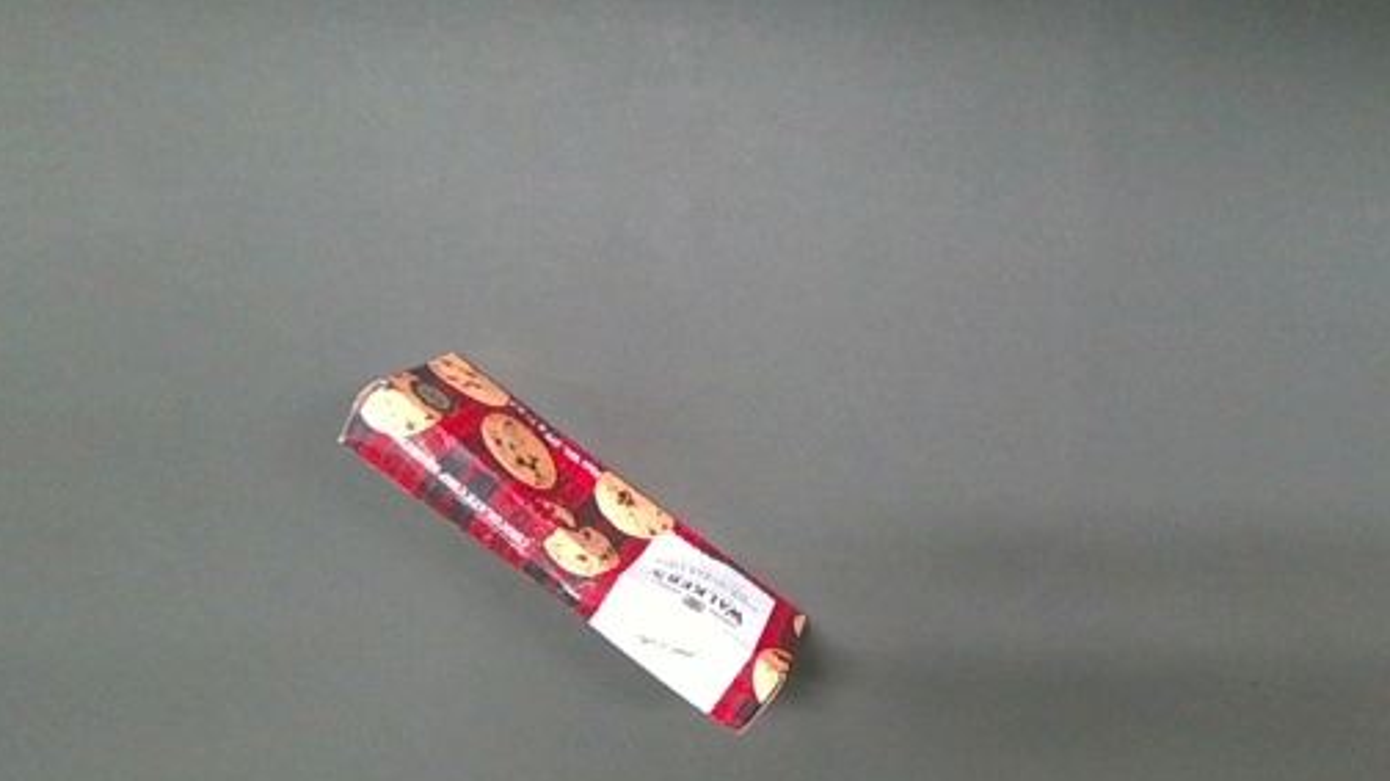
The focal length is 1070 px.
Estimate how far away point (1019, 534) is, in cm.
55.9
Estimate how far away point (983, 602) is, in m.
0.57
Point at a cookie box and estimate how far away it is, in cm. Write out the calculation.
Pixel: (439, 426)
Opposite edges: (377, 381), (781, 684)
Span in pixels = √((781 - 377)² + (684 - 381)²) = 505 px
Real span ≈ 23.7 cm
Depth = focal length · real span / span in pixels = 1070 · 23.7 / 505 = 50.2 cm
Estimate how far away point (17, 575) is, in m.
0.55
